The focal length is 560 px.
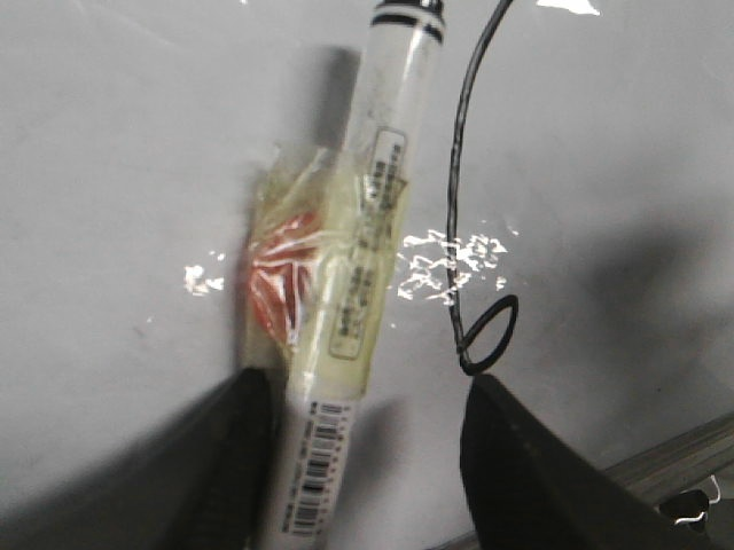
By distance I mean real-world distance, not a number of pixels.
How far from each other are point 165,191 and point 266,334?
0.04 meters

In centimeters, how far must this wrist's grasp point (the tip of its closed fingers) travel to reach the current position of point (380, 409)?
3.3

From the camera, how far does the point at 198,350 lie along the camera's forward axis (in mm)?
122

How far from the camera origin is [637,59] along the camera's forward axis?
7.19 inches

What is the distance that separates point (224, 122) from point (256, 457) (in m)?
0.07

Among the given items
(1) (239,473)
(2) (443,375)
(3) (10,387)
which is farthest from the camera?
(2) (443,375)

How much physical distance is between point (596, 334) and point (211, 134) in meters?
0.14

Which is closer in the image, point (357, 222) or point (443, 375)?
point (357, 222)

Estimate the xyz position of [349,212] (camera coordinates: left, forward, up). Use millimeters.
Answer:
(3, 103, 7)

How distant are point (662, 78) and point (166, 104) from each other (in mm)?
160

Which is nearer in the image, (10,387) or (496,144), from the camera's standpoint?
(10,387)

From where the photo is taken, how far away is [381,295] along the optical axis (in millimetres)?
105

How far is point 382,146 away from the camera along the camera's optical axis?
10.4cm

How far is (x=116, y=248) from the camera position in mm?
112

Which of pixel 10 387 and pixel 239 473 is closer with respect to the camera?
pixel 239 473

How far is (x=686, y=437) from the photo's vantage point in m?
0.22

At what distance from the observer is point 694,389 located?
8.79 inches

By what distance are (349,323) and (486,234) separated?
0.236 ft

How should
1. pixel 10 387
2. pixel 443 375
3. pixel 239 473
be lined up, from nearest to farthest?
1. pixel 239 473
2. pixel 10 387
3. pixel 443 375

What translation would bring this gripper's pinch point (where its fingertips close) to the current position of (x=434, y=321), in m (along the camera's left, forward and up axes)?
(-0.018, 0.038, 0.014)

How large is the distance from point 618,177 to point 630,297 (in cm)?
4.2

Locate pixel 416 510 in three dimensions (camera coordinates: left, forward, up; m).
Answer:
(-0.014, 0.158, -0.072)

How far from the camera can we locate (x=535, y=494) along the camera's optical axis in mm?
75

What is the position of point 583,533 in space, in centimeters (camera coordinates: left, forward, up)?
(-2.4, 6.5, -3.2)

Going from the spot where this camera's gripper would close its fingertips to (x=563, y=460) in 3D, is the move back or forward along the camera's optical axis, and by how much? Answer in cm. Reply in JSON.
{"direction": "back", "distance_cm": 3.3}

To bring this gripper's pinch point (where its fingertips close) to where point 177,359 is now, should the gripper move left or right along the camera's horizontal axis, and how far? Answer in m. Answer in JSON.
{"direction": "left", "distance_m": 0.040}

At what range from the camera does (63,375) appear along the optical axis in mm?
110
